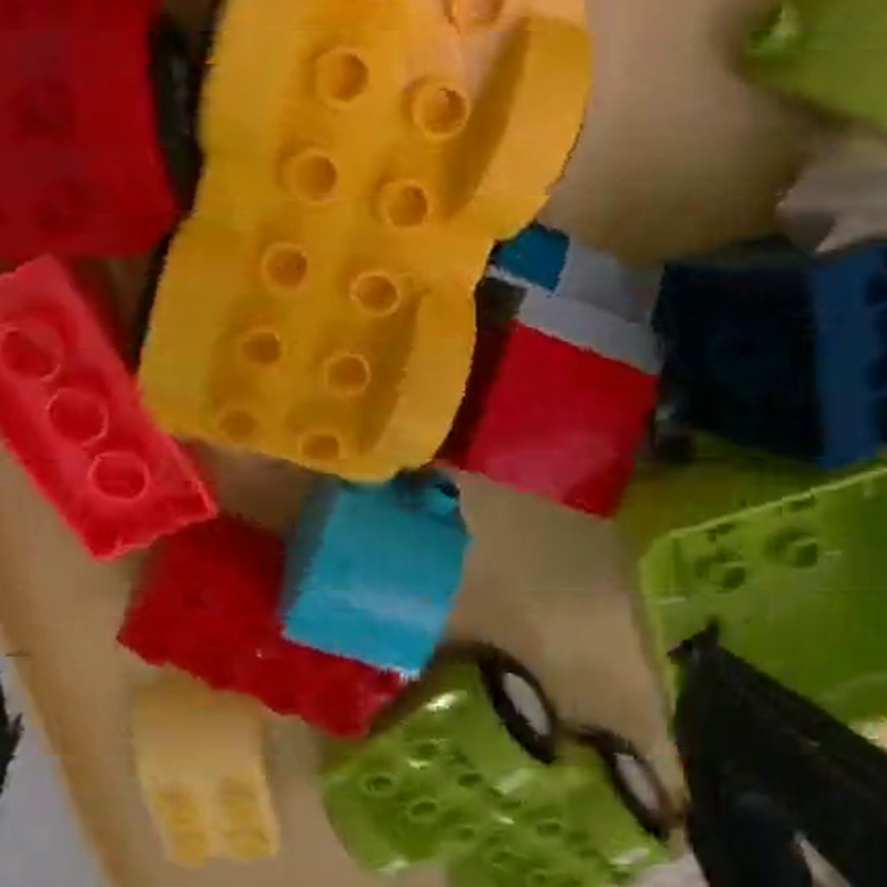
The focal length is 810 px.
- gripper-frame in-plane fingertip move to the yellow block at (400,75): 0.9 centimeters to the right, 6.3 centimeters up
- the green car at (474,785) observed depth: 21.2 centimeters
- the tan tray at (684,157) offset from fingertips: 6.8 centimeters to the right, 4.6 centimeters up, 9.4 centimeters forward
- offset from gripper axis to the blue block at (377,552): 0.8 centimeters to the right, 3.1 centimeters down
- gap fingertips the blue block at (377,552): 7.5 centimeters
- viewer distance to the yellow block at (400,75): 13.0 centimeters
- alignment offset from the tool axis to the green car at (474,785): 3.5 centimeters to the right, 11.2 centimeters down
